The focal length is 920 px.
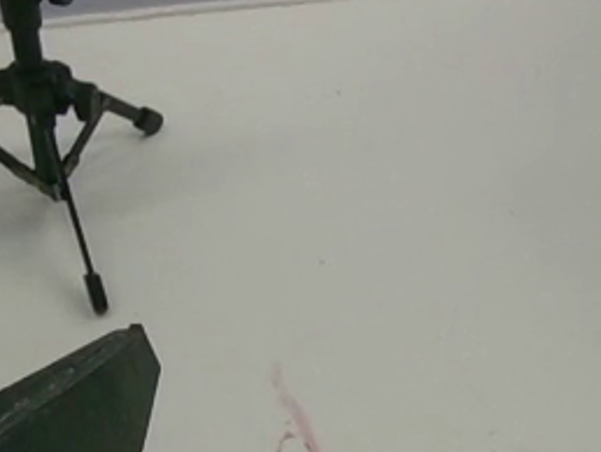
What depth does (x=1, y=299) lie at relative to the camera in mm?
523

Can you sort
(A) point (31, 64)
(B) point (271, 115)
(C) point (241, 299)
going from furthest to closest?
(B) point (271, 115), (C) point (241, 299), (A) point (31, 64)

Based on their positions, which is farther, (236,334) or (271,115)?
(271,115)

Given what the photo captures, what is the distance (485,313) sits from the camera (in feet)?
1.751

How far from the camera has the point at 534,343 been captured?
0.520 m

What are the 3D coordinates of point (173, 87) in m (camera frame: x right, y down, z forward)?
(-0.087, -0.098, 0.668)

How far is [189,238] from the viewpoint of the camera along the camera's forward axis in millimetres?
564

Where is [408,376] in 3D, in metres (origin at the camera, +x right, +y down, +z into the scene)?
(0.060, 0.083, 0.499)

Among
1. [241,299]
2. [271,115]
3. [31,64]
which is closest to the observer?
[31,64]

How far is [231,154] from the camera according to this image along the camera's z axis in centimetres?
62.0

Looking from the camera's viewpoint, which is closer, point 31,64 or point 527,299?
point 31,64

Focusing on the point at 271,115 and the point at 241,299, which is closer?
the point at 241,299

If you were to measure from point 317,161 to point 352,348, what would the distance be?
157mm

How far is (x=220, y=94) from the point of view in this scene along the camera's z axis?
665 mm

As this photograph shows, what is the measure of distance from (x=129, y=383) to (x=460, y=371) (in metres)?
0.381

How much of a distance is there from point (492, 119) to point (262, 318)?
253 mm

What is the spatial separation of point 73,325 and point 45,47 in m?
0.259

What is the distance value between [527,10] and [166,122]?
1.125 ft

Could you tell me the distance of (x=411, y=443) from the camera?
0.469 m

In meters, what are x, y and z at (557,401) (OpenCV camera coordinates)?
(0.143, 0.098, 0.492)

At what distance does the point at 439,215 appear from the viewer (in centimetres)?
59.1

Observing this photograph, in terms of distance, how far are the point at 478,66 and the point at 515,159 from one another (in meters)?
0.112

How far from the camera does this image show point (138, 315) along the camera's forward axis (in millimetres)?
520
